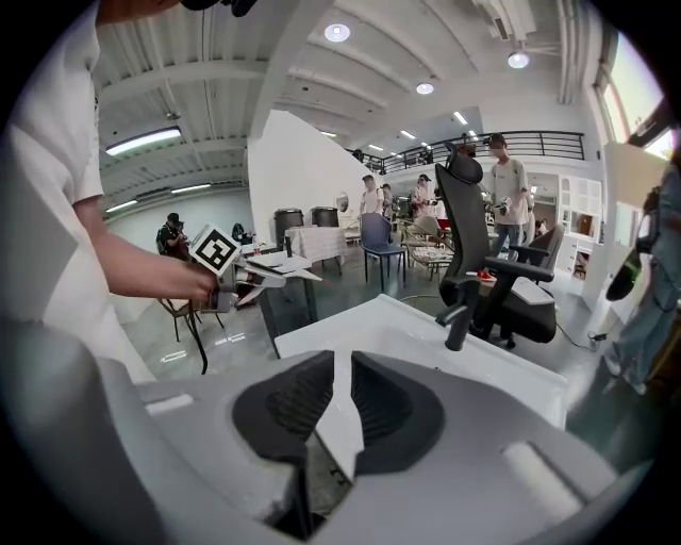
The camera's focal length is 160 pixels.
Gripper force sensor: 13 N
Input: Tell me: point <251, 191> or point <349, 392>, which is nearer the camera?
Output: point <349, 392>
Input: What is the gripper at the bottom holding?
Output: The gripper does not appear to be holding anything.
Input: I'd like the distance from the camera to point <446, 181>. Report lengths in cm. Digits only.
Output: 58.2
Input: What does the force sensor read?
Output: The gripper force sensor reads 13 N.
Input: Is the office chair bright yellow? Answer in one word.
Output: No
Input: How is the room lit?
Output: The room is brightly lit by ceiling lights, with daylight coming in at the upper right.
